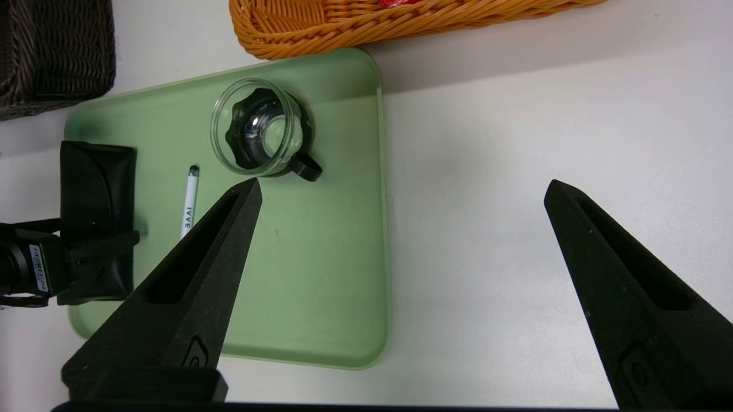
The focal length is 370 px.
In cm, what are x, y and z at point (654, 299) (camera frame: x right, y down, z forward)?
(6.2, 2.0, 8.0)

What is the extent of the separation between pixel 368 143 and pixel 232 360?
0.799 ft

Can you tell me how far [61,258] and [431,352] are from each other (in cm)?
31.1

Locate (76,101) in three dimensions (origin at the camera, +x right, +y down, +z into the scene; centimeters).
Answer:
(-32.7, -11.9, 41.0)

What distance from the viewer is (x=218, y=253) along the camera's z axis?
0.277ft

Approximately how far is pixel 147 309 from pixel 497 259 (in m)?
0.253

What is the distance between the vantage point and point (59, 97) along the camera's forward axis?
37.4cm

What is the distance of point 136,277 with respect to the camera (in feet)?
1.302

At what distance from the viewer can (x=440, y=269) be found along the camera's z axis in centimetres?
29.4

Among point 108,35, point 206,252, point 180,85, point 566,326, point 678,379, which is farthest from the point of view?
point 108,35

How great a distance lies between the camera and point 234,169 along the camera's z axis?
298 mm

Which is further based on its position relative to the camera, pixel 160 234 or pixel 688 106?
pixel 160 234

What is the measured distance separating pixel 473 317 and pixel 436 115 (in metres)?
0.161

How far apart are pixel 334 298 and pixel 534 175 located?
189mm

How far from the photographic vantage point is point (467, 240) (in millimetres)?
288

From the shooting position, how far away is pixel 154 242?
38.9 centimetres

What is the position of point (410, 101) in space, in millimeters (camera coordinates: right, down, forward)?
(34, -88, 305)

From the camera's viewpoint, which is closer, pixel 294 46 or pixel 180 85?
pixel 294 46

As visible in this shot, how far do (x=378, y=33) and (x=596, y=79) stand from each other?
0.160 metres

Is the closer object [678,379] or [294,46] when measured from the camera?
[678,379]

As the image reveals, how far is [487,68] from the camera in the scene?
0.938 feet

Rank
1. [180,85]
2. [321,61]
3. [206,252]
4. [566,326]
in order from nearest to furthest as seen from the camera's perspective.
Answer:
[206,252] < [566,326] < [321,61] < [180,85]

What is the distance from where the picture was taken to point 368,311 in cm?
31.1
